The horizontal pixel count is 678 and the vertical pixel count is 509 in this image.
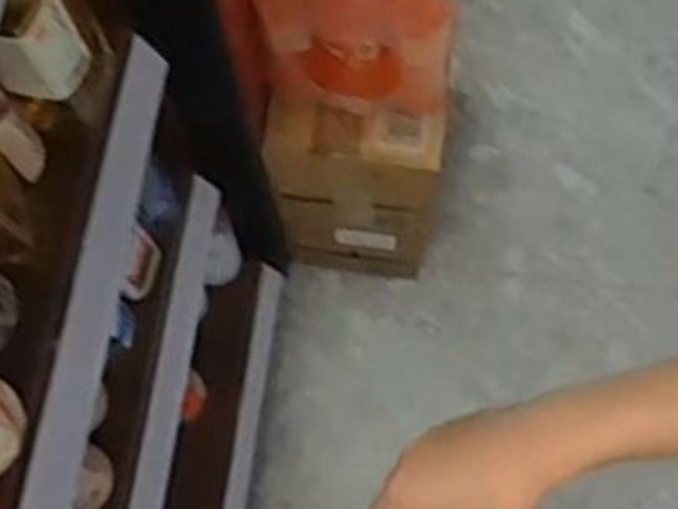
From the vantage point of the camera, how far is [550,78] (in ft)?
5.240

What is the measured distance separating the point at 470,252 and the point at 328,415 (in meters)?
0.314

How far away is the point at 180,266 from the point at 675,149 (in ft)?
2.863

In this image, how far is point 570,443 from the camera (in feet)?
1.626

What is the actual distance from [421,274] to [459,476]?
0.964m

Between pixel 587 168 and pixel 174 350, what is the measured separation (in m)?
0.768

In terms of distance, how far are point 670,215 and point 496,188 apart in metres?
0.264

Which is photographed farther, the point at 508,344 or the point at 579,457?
the point at 508,344

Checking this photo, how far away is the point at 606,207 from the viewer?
59.93 inches

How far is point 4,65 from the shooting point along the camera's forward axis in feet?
1.964

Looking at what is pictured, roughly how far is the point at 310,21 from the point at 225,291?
524 mm

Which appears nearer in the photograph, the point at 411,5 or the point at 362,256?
the point at 411,5

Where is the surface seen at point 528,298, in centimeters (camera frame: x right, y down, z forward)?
(27.5, 6.3, 146.8)

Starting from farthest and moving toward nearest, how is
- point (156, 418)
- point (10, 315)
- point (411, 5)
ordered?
point (156, 418)
point (411, 5)
point (10, 315)

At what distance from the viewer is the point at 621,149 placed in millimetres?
1560

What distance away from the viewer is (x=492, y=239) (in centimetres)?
149.8

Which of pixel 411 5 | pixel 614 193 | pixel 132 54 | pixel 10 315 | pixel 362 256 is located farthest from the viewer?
pixel 614 193

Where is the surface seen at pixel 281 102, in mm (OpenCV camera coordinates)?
(-60, -158, 1030)

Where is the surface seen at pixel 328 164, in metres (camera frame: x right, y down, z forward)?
(-0.011, -0.098, 1.089)

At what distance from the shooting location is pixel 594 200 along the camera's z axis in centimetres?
152.3

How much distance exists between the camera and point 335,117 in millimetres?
1069

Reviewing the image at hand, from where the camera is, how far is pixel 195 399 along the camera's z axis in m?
1.208

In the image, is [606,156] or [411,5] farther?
[606,156]
